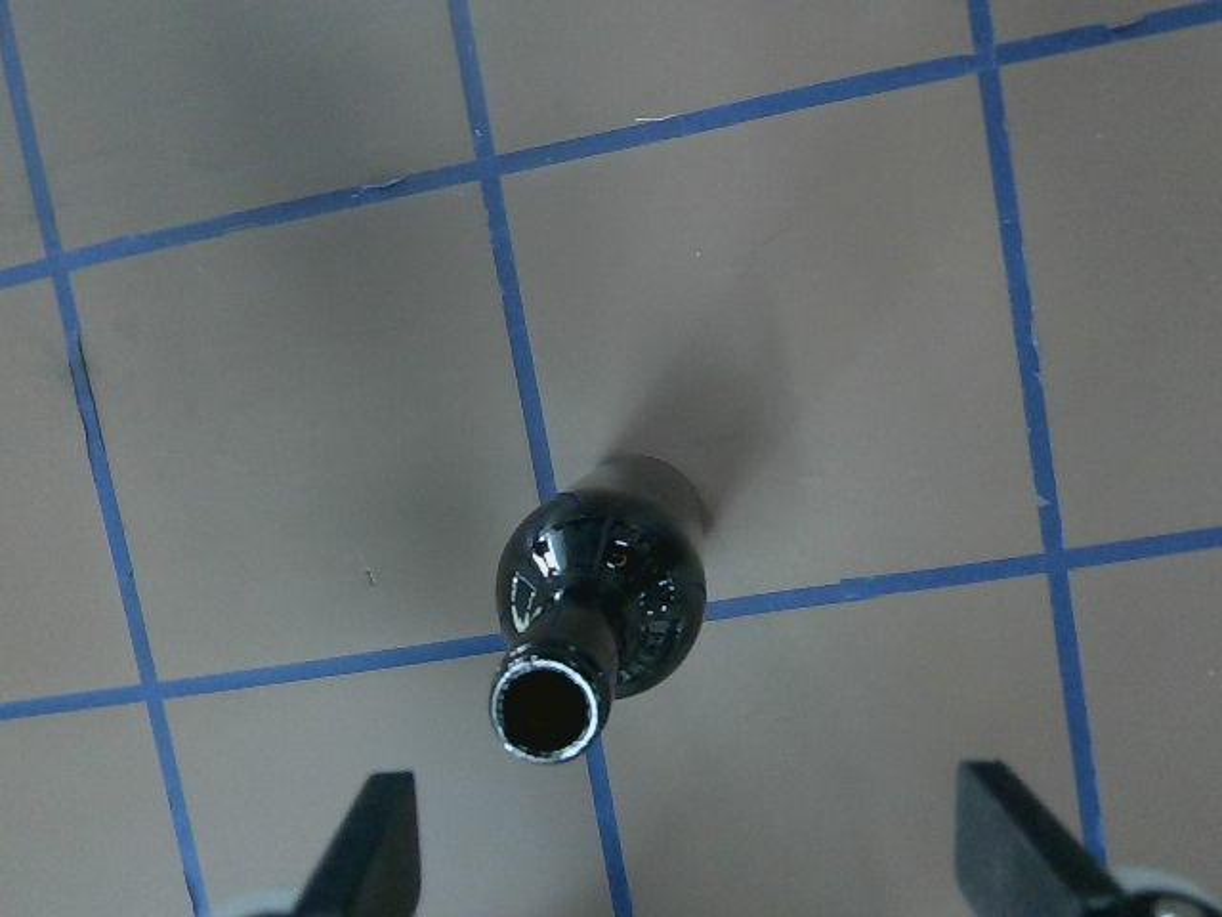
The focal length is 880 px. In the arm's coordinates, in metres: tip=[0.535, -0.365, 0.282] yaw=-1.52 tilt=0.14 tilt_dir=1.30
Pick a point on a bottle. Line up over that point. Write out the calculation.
Bottle: at (600, 577)
Where the gripper would land: (706, 614)
Offset right in the image: about -0.031 m
Offset up in the image: about 0.017 m
Image right, in the arm's axes = (cos(yaw), sin(yaw)) = (cos(-1.52), sin(-1.52)) = (0.051, -0.999)
Image up, in the arm's axes = (-sin(yaw), cos(yaw)) = (0.999, 0.051)
Move = offset right * image right + offset up * image up = -0.031 * (0.051, -0.999) + 0.017 * (0.999, 0.051) = (0.015, 0.032) m
New position = tip + move = (0.535, -0.365) + (0.015, 0.032) = (0.550, -0.333) m
Length of the move = sqrt(0.015^2 + 0.032^2) = 0.035 m
Lined up to begin with (within 0.02 m)? 0.035 >= 0.02, so no
